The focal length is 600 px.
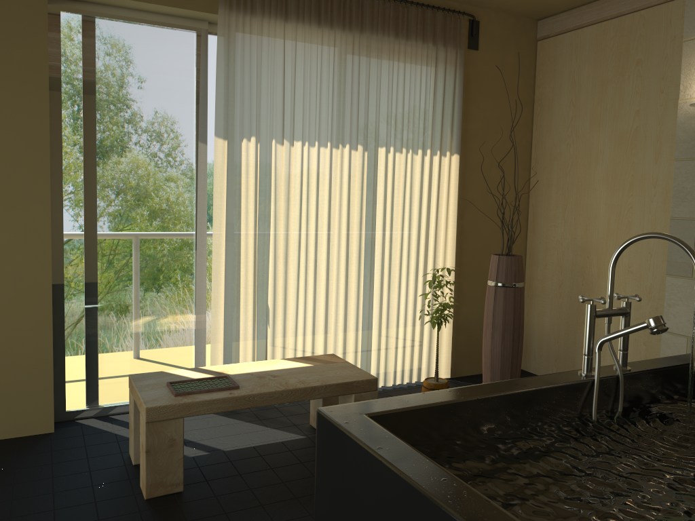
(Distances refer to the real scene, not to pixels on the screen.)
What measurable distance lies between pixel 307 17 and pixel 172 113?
0.99 m

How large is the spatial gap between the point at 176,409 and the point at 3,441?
1.21 m

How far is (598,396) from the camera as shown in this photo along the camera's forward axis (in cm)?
188

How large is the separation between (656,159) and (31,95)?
3.53 m

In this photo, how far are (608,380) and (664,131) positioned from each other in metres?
2.31

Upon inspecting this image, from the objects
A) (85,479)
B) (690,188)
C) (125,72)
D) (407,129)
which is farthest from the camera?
(407,129)

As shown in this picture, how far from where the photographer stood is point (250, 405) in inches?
107

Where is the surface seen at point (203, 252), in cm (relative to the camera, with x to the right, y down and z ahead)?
(-87, 1, 367)

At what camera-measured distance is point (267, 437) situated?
3234mm

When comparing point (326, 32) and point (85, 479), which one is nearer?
point (85, 479)

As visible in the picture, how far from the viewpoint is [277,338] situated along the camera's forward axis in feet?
12.2

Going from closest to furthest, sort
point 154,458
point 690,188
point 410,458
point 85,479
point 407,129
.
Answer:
point 410,458 < point 154,458 < point 85,479 < point 690,188 < point 407,129

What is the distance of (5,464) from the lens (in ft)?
9.29

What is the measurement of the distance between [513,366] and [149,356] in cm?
218

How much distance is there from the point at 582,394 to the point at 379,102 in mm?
2535

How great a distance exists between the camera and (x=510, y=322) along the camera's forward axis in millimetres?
3576

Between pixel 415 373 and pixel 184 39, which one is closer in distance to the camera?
pixel 184 39

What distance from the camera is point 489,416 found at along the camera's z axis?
5.52 feet

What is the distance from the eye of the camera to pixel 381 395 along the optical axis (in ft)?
13.0

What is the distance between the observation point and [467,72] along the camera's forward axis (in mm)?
4245

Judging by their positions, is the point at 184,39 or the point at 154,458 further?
the point at 184,39

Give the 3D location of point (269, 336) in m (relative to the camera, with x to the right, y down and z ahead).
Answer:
(-0.48, 0.53, 3.71)

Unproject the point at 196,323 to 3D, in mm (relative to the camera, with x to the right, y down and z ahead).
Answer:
(-925, 441, 3686)
